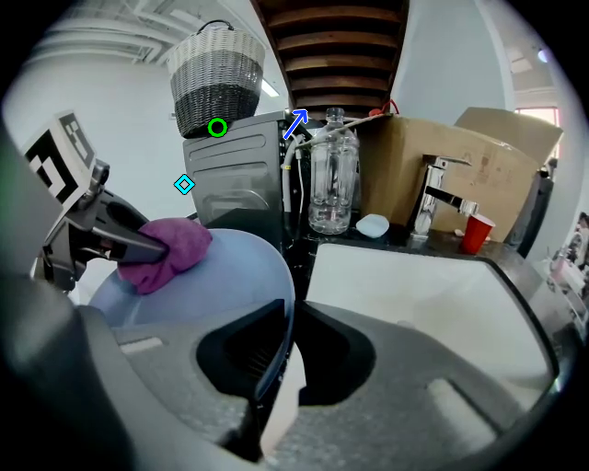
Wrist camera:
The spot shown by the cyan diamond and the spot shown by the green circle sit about 1.712 m from each other.
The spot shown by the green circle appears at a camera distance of 0.418 m.
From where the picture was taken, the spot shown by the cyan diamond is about 1.596 m away.
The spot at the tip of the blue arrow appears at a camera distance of 1.589 m.
